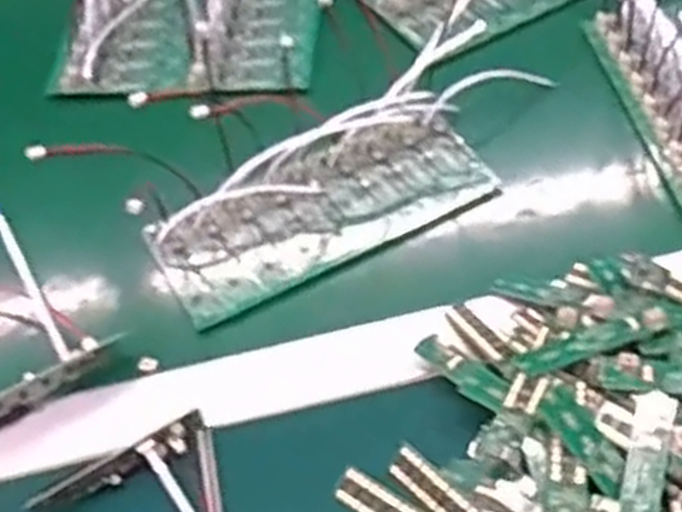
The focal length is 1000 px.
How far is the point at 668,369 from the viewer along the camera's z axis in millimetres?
463

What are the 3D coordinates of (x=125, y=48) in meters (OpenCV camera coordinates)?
(-0.141, -0.139, 0.707)

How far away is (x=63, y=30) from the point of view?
0.70 m

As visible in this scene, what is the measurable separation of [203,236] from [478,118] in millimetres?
193

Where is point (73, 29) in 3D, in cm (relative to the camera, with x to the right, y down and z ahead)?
(-17.2, -14.8, 69.6)

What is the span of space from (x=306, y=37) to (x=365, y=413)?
303 millimetres

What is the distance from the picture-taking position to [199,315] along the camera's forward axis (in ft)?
1.84

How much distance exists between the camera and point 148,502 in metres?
0.48

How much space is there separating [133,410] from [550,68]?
0.34m

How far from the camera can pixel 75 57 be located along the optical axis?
0.69 meters

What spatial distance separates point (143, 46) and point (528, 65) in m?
0.26

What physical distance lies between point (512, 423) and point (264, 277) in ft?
0.61

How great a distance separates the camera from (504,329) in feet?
1.66

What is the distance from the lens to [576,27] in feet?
2.20

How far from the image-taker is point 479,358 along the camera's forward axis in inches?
20.20

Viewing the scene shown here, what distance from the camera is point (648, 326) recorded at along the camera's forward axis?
0.47 meters

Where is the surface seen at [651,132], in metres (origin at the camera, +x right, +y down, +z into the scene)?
(0.194, -0.076, 0.604)
